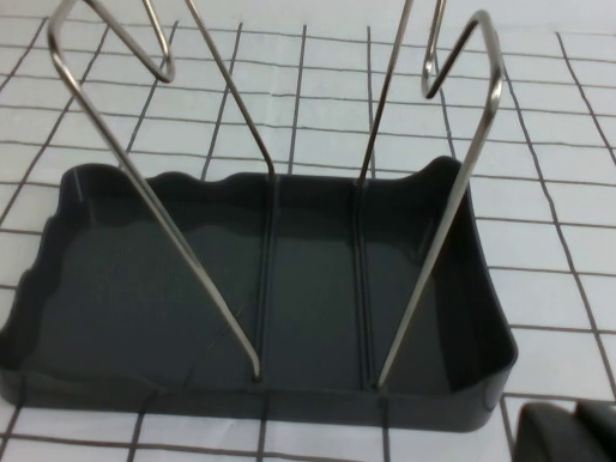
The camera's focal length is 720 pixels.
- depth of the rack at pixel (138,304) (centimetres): 34.2
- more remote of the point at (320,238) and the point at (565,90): point at (565,90)
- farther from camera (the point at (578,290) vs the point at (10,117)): point at (10,117)
